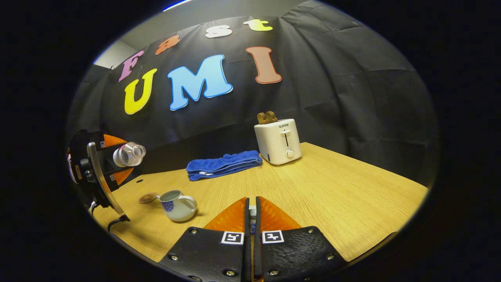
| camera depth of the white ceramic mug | 7.3 in |
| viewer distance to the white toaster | 16.9 in |
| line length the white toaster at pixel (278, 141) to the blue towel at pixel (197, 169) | 14.3 in |
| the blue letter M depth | 23.1 in |
